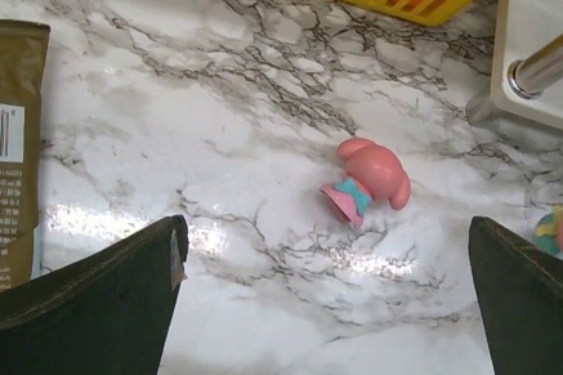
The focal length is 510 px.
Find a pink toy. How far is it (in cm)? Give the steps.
Pixel: (374, 177)
Opposite edges: (328, 199), (398, 161)
Size in the image = √((398 − 328)² + (199 − 161)²) = 80 px
Actual size ≈ 5.6 cm
Distance = focal length × actual size / size in the image = 510 × 5.6 / 80 = 35.7 cm
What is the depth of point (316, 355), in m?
0.333
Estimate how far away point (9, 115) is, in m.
0.285
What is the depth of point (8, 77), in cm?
28.9
